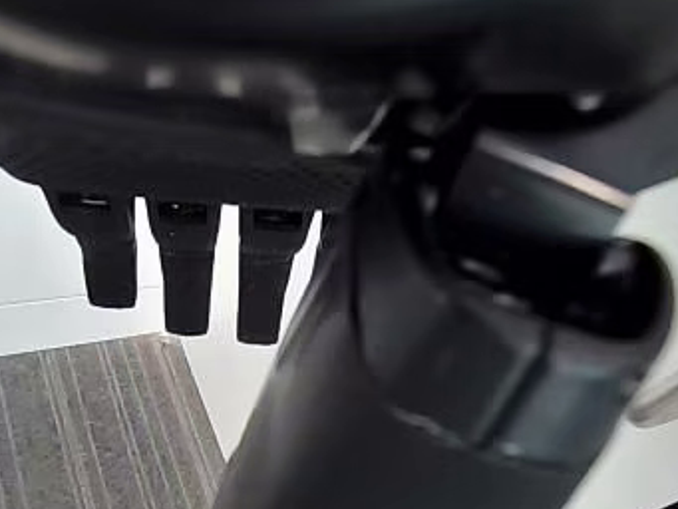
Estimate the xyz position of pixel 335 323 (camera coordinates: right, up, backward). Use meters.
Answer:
(-0.001, -0.007, -0.063)

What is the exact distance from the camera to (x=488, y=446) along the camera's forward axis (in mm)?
60

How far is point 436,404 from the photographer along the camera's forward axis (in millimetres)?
59

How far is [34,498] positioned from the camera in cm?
58.1

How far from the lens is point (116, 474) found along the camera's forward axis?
63.1 centimetres

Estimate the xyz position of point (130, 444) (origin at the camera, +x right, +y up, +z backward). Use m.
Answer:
(-0.244, -0.221, -0.659)

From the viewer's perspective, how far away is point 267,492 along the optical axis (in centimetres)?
6.5

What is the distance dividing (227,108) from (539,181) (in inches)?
1.22

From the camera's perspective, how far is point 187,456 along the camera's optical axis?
2.233 ft

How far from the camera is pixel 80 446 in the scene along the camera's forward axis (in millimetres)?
636

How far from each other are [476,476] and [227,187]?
0.153 feet

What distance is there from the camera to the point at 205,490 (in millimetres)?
661

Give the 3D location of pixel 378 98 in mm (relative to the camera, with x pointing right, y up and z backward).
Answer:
(3, 14, -59)

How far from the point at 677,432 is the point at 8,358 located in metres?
0.682

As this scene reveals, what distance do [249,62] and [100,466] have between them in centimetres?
68.0

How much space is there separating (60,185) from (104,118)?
0.085 feet

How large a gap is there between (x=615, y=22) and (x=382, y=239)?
0.025 m

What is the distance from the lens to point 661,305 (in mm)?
67
